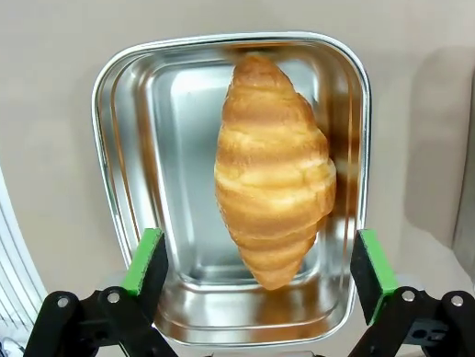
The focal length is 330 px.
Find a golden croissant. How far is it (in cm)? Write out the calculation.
Location: (271, 172)
Opposite edges: (214, 172), (335, 172)
Size in pixels = 335 − 214 = 121 px
Physical size ≈ 6.5 cm
Depth = focal length × physical size / size in pixels = 330 × 6.5 / 121 = 17.7 cm
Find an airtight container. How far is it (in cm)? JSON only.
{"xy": [111, 109], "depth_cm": 14.9}
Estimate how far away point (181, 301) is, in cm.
21.4
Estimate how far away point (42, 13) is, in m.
0.175
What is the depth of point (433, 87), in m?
0.197
